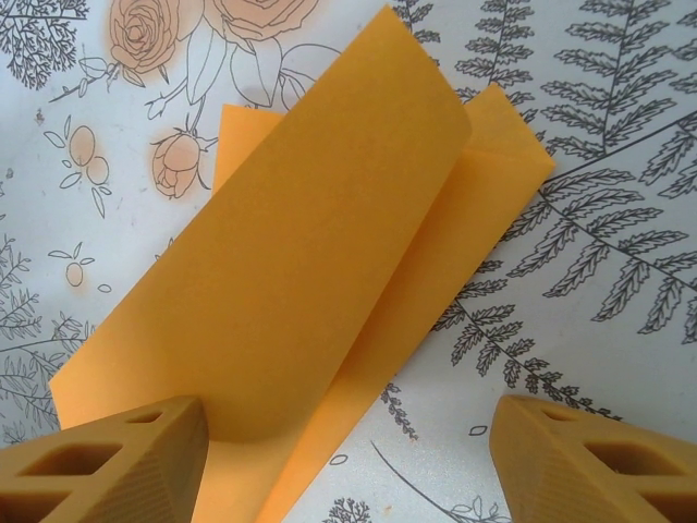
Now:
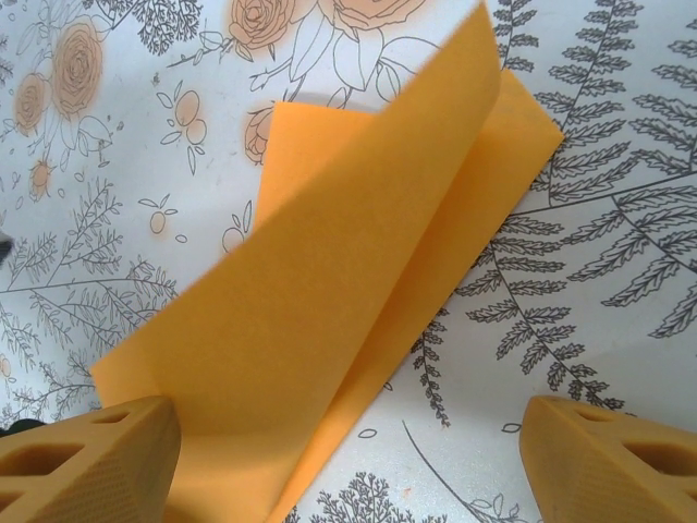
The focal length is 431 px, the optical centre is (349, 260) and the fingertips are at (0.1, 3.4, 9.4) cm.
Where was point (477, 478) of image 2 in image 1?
[453, 485]
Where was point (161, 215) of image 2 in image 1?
[77, 265]
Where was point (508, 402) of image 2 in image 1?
[471, 405]
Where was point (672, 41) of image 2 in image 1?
[568, 25]
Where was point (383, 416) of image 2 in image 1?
[351, 440]
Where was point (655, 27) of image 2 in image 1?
[550, 12]
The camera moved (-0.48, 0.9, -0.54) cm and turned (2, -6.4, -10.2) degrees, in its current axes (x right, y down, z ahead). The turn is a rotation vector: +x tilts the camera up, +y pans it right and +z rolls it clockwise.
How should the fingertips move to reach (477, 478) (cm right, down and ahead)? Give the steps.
Same point in image 1: (453, 485)
Lens distortion: small
Without the rotation = (453, 485) rotated by (-2, 6.4, 10.2) degrees = (462, 532)
Disparity in y = 532 - 478 = 54 px
Pixels from centre = 532 - 260 = 272 px
Depth = (focal length · move down - pixels from centre · move ahead) / disparity = (431 · 0.9 - 272 · (-0.54)) / 54 = (387.9 - (-146.88)) / 54 = 534.78 / 54 = 9.9 cm
Right of the camera = (x - centre x) · depth / focal length = (477 - 349) · 9.9 / 431 = 2.9 cm
Down from the camera = (y - centre y) · depth / focal length = (478 - 260) · 9.9 / 431 = 5.0 cm
From the fingertips = (right, down, depth) - fingertips = (2.9, 5.0, 9.9) - (0.1, 3.4, 9.4) = (2.8, 1.6, 0.5) cm
Is that point where the fingertips would close? maybe
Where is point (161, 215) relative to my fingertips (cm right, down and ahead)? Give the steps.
Same point in image 1: (77, 265)
Lens distortion: small
Without the rotation = (77, 265) rotated by (-2, 6.4, 10.2) degrees = (142, 238)
Disparity in y = 238 - 215 = 23 px
Pixels from centre = 238 - 260 = -22 px
Depth = (focal length · move down - pixels from centre · move ahead) / disparity = (431 · 0.9 - (-22) · (-0.54)) / 23 = (387.9 - 11.88) / 23 = 376.02 / 23 = 16.3 cm
Right of the camera = (x - centre x) · depth / focal length = (161 - 349) · 16.3 / 431 = -7.1 cm
Down from the camera = (y - centre y) · depth / focal length = (215 - 260) · 16.3 / 431 = -1.7 cm
From the fingertips = (right, down, depth) - fingertips = (-7.1, -1.7, 16.3) - (0.1, 3.4, 9.4) = (-7.2, -5.1, 6.9) cm
Is that point where the fingertips would close? no
